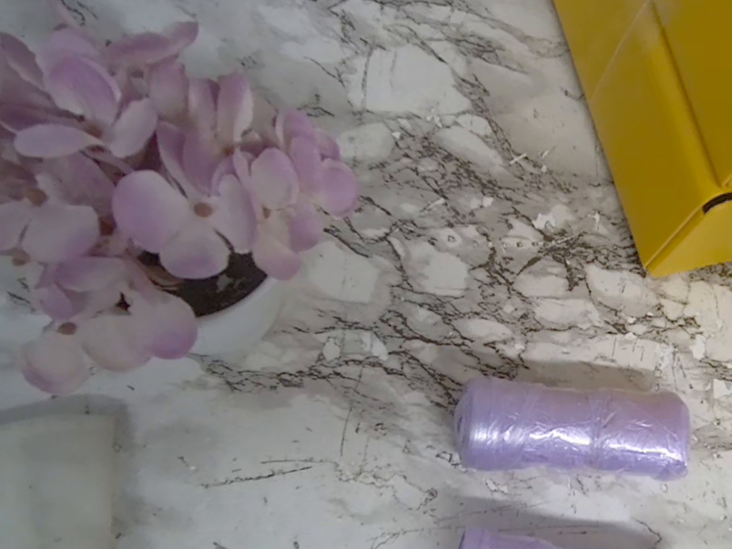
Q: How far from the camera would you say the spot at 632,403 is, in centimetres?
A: 24.0 cm
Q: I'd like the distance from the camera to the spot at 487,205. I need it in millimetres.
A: 307 mm
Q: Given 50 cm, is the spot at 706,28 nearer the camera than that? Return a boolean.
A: true
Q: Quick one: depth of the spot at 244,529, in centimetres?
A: 25.1 cm
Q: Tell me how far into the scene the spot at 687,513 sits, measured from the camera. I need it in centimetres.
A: 24.7 cm
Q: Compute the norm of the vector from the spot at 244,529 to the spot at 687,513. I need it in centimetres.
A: 19.0 cm
